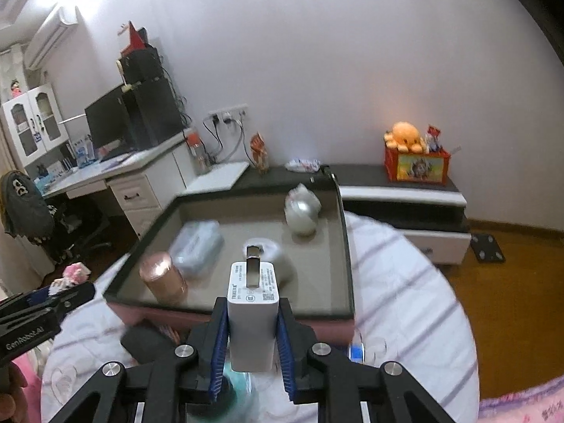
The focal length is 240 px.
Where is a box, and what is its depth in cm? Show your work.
Location: (231, 317)
Edge pixels: (227, 309), (278, 313)
Size in pixels = sqrt((278 - 227)**2 + (313 - 309)**2) = 51 px
Physical size ~ 2.3 cm
Depth = focal length * physical size / size in pixels = 240 * 2.3 / 51 = 10.8 cm
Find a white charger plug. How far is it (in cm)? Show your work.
Location: (253, 317)
Edge pixels: (227, 310), (278, 310)
Size in pixels = 278 - 227 = 51 px
Physical size ~ 2.2 cm
Depth = focal length * physical size / size in pixels = 240 * 2.2 / 51 = 10.4 cm
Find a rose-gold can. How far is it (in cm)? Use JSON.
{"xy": [162, 278], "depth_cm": 26.4}
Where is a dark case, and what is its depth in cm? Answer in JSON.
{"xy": [147, 343], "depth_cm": 21.1}
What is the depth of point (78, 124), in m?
1.588
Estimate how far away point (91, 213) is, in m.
1.652
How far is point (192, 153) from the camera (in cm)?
132.9
